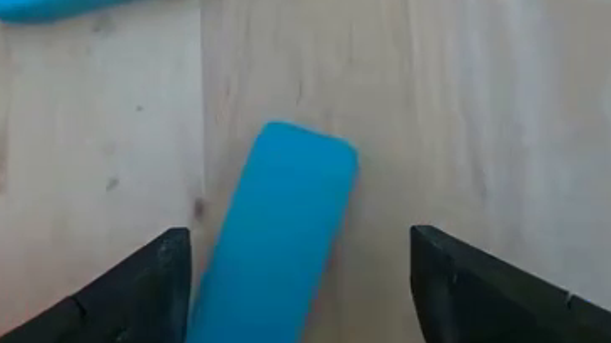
> What distance separates the light-blue block near x=266, y=264 from the camera in centimeters? Roughly is fine.
~11 cm
